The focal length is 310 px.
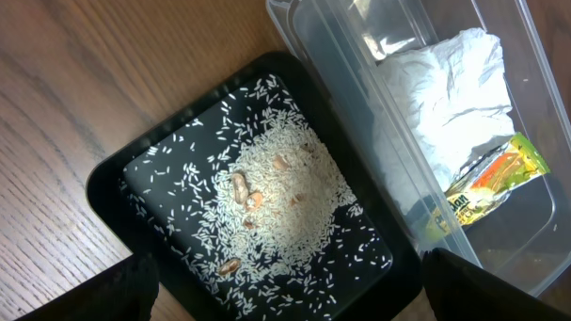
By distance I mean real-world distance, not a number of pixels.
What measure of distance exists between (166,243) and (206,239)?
0.033m

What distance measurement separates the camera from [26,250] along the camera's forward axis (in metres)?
0.240

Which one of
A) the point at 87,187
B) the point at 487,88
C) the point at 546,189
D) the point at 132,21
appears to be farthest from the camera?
the point at 546,189

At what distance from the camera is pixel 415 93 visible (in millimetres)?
297

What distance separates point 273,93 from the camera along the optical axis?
0.276m

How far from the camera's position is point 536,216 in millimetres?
300

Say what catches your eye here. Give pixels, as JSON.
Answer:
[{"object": "clear tub", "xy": [335, 52]}]

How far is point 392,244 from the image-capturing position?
1.082ft

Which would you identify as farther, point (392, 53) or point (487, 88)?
point (392, 53)

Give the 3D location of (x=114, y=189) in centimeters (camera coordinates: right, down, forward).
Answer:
(-13.8, 2.4, 24.7)

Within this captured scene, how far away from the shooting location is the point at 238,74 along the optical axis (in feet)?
0.855

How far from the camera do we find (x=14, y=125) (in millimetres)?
229

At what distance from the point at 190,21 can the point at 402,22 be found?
0.205 meters

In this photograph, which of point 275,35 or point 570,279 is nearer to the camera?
point 275,35

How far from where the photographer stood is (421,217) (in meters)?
0.308

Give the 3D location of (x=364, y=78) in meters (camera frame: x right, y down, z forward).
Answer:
(0.053, -0.055, 0.203)

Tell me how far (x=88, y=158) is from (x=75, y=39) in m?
0.092

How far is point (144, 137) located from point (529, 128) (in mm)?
332
